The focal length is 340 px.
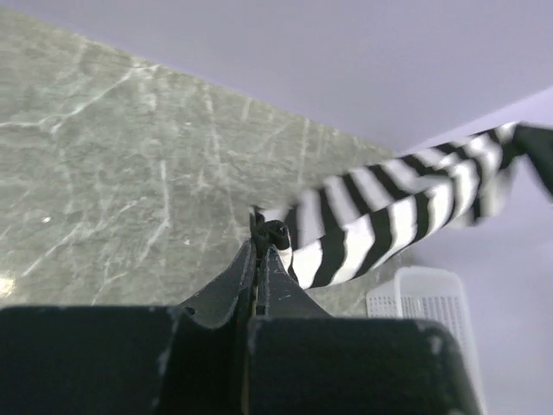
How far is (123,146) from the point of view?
0.47 meters

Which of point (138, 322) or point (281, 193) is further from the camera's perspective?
point (281, 193)

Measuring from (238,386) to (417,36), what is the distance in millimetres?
609

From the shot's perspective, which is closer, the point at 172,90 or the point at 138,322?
the point at 138,322

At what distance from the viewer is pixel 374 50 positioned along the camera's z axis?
1.834 feet

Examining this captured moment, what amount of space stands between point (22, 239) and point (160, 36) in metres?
0.34

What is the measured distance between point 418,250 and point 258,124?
0.54m

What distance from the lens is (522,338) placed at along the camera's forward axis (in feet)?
2.21

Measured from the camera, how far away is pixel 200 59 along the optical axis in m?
0.55

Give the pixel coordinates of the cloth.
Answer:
(380,215)

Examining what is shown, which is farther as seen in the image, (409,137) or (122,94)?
(409,137)

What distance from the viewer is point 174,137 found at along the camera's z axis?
20.76 inches

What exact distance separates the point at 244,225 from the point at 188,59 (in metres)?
0.29

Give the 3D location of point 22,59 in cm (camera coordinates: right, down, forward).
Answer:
(-31.9, -19.0, 42.3)

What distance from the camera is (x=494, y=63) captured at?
23.93 inches

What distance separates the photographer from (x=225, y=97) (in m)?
0.61

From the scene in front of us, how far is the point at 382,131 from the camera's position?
83.2 centimetres

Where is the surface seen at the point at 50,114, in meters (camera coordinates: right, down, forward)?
(-0.287, -0.121, 0.427)
